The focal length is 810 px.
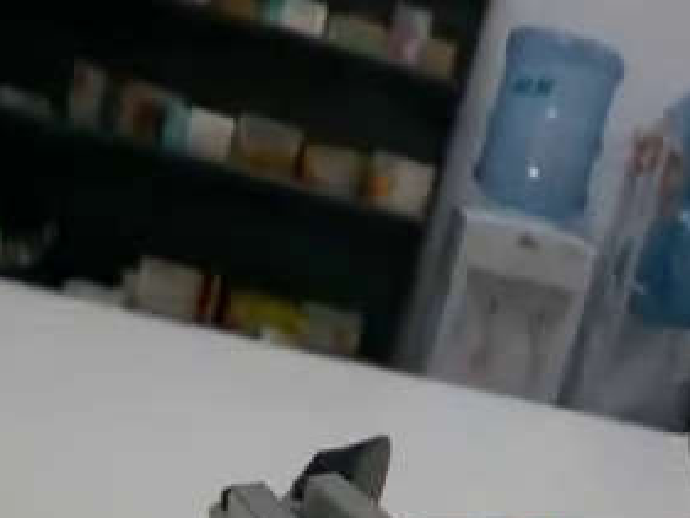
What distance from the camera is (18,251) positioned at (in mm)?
1930

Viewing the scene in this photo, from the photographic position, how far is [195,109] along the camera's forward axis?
2.046 meters

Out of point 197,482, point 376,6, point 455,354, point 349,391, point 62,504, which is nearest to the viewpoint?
point 62,504

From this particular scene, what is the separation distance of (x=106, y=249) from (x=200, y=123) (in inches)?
15.47

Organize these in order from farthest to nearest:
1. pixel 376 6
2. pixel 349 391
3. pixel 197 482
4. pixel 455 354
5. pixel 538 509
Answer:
pixel 376 6, pixel 455 354, pixel 349 391, pixel 538 509, pixel 197 482

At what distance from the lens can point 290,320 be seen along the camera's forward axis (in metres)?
1.958

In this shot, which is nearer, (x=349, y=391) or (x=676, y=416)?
(x=349, y=391)

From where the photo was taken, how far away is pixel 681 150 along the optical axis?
67.14 inches

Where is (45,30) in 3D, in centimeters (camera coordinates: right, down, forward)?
(-67.5, -52.8, 204.2)

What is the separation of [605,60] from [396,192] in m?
0.540

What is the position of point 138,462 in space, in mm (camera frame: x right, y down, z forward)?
(-108, 110, 466)

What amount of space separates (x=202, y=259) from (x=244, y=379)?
146.1 cm

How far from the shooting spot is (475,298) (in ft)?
5.534

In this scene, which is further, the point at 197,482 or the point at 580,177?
the point at 580,177

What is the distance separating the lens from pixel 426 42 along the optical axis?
6.248 ft

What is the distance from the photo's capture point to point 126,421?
51.7 cm

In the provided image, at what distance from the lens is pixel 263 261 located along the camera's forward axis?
2061 millimetres

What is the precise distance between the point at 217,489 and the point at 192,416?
100 mm

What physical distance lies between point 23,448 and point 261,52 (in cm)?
167.0

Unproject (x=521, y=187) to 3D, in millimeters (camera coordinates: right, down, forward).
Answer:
(390, -157, 1746)

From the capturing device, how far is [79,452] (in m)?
0.467

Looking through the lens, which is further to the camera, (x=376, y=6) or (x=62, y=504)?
(x=376, y=6)

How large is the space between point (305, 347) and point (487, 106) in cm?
72.7
